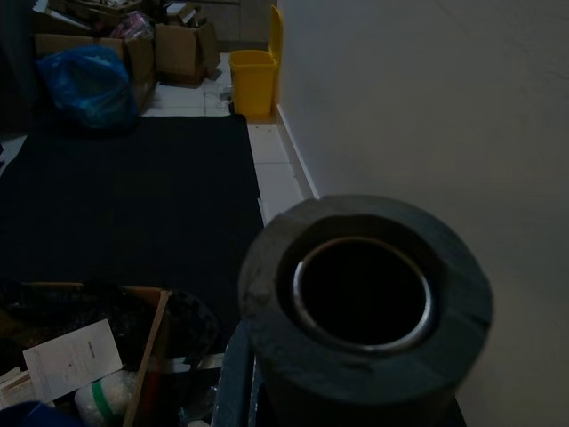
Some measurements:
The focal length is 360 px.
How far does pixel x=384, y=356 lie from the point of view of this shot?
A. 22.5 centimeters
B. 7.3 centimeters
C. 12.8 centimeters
B.
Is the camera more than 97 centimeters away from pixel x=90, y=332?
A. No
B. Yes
A.
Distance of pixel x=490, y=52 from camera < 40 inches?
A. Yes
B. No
A.
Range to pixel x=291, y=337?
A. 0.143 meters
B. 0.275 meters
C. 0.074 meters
C.
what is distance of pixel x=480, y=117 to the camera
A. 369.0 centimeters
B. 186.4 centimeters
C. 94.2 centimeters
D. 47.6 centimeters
D.
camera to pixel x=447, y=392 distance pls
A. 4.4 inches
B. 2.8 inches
B.
